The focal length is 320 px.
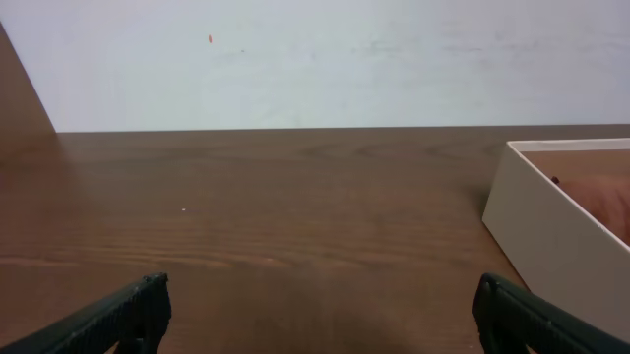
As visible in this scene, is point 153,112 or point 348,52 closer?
point 348,52

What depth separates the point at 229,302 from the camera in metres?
0.286

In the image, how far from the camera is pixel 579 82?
553 millimetres

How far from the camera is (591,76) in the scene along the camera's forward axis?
1.793ft

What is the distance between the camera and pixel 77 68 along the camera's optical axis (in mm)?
562

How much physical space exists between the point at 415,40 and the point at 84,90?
23.60 inches

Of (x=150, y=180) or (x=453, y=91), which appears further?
(x=453, y=91)

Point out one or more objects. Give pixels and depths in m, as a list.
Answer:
- white wall (325, 59): 0.545 m

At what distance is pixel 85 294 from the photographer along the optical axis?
296mm

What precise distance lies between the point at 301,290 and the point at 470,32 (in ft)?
1.585

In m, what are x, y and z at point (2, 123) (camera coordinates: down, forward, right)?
(-0.092, 0.538, -0.535)

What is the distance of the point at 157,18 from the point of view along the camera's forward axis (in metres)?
0.517

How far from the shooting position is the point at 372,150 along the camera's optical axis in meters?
0.527

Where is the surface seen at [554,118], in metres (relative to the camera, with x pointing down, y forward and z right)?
(-0.111, 0.589, 0.441)

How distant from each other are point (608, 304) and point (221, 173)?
438mm

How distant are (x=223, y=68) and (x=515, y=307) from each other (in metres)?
0.569

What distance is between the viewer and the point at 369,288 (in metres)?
0.295

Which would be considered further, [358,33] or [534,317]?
[358,33]
